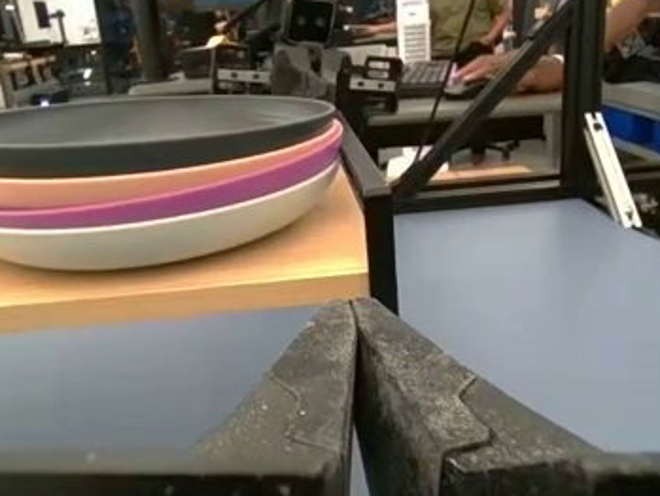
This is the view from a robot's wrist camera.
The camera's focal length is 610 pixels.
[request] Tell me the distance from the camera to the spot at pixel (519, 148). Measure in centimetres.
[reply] 100.6
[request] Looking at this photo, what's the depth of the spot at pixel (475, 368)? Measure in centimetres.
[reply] 42.4
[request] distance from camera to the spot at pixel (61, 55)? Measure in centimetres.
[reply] 411.9
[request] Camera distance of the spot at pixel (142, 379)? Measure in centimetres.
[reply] 43.9
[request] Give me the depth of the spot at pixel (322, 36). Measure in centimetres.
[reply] 58.5
